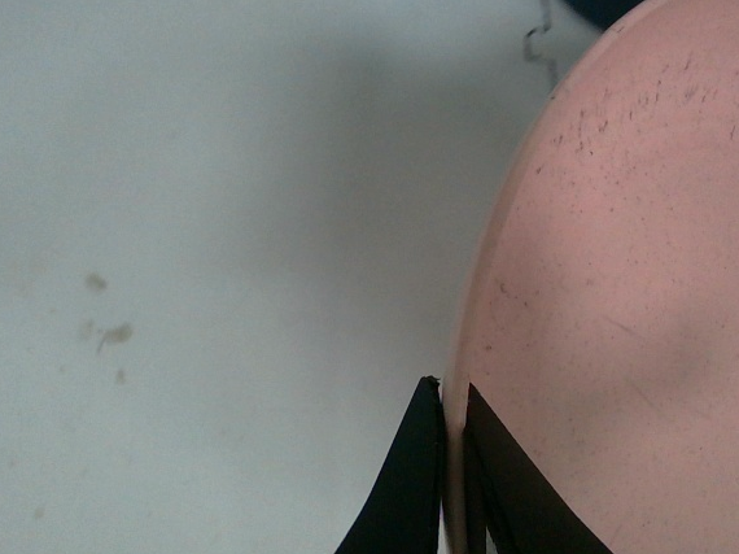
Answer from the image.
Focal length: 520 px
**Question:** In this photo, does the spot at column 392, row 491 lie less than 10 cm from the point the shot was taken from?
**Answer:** yes

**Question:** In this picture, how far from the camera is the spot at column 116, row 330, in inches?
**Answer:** about 10.4 in

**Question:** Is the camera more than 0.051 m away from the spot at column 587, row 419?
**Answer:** yes

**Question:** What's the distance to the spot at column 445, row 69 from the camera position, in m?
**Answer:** about 0.280 m

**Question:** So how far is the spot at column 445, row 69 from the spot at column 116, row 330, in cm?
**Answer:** about 22.1 cm

